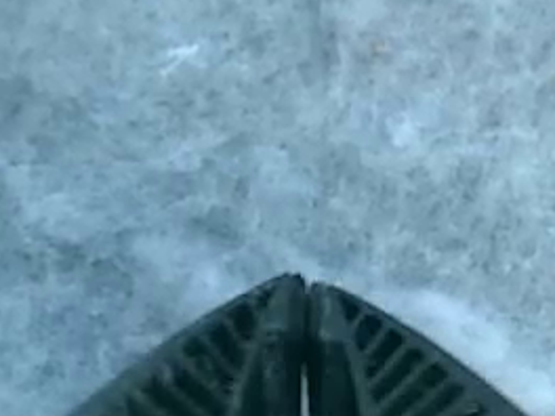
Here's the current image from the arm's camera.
(1) the depth at pixel (53,246) in mm? Reply in plain English.
Solution: The depth is 141 millimetres.
(2) Of pixel (455,372) and pixel (505,276), which lies nearer to the camera? Reply in plain English.
Solution: Pixel (455,372) is the nearer one.
(3) Need depth of pixel (259,45) from the camera. Use mm. Reply in plain English.
Solution: Pixel (259,45) sits about 143 millimetres away.
(4) Which is closer to where the photo was taken from, pixel (444,85) or pixel (453,393)? Reply in plain English.
Solution: Looks like pixel (453,393).
